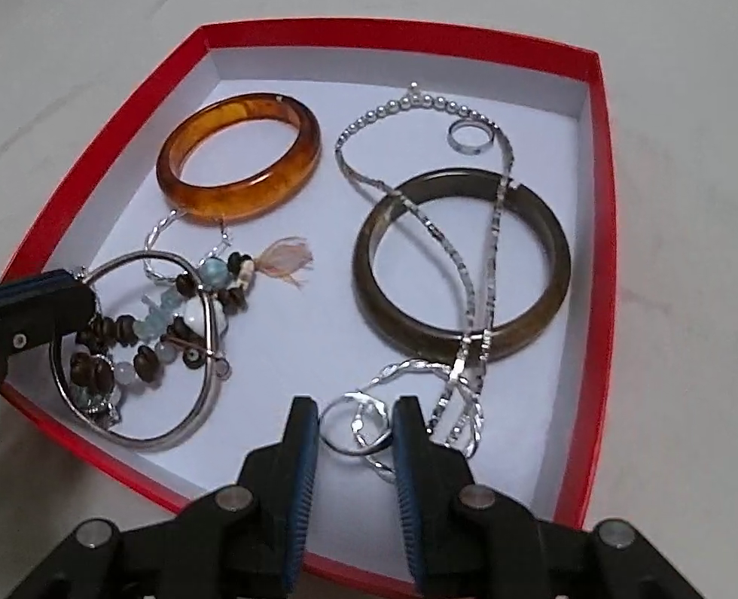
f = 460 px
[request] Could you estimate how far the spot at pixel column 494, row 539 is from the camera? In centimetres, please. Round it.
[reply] 7 cm.
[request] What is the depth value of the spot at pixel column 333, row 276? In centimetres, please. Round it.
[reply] Roughly 17 cm.
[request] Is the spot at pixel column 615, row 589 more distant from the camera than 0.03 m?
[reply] Yes
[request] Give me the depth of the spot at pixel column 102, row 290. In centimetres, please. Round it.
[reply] That's 17 cm.
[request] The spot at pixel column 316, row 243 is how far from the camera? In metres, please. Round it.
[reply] Roughly 0.17 m from the viewpoint.
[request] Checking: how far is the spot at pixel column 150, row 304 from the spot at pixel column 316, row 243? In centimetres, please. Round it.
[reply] Approximately 7 cm.
